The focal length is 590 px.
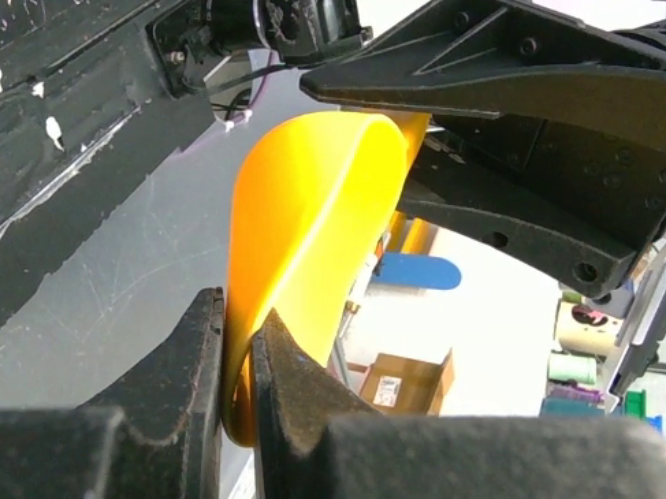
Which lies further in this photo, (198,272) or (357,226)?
(198,272)

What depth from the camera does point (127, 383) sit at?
0.276 feet

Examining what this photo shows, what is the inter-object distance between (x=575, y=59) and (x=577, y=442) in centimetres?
19.5

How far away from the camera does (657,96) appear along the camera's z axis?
185 mm

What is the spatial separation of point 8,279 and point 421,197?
0.292 m

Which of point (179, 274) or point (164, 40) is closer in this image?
point (164, 40)

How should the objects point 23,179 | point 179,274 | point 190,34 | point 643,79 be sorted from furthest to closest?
point 179,274 → point 190,34 → point 23,179 → point 643,79

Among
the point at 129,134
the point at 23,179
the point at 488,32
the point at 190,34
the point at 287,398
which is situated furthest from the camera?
the point at 190,34

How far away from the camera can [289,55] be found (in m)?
0.505

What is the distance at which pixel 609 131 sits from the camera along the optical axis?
19.5 centimetres

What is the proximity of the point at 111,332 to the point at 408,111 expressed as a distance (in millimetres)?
362

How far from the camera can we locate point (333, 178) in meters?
0.144

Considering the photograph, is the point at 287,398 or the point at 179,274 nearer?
the point at 287,398

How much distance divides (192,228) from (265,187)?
43.6cm

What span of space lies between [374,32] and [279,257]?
42.2 cm

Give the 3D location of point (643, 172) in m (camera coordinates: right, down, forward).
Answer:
(0.103, -0.026, 0.215)

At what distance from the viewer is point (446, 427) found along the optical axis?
35 millimetres

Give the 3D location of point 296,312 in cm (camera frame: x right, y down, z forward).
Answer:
(-1.1, 1.8, 16.9)

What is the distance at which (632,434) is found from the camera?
0.121 feet

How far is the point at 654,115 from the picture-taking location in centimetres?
18.8

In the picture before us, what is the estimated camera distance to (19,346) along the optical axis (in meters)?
0.388

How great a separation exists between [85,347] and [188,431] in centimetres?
43.0

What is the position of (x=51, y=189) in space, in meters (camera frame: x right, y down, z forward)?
(-0.203, -0.043, 0.400)
